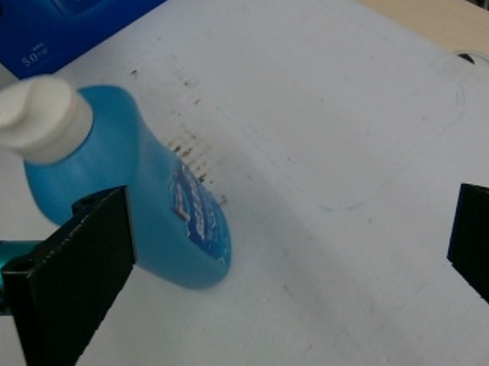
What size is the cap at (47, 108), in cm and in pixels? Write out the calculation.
Actual size ≈ 3.3 cm
Edge pixels: (8, 148), (70, 86)
Apparent size = √((70 − 8)² + (148 − 86)²) = 88 px
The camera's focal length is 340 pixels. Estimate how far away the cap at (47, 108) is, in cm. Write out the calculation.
Depth = focal length × actual size ÷ apparent size = 340 × 3.3 ÷ 88 = 12.8 cm
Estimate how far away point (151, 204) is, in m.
0.167
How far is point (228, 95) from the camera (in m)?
0.363
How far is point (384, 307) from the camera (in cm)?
24.3
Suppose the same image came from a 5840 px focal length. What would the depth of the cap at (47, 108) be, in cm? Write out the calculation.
Depth = focal length × actual size ÷ apparent size = 5840 × 3.3 ÷ 88 = 219.0 cm
